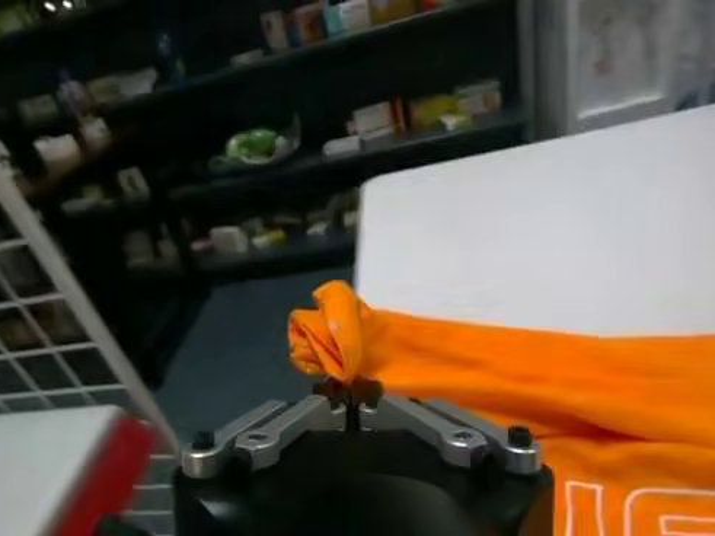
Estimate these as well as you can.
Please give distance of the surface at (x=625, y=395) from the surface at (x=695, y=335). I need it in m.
0.07 m

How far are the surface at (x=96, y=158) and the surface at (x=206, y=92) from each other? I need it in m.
0.63 m

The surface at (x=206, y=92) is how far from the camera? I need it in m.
1.86 m

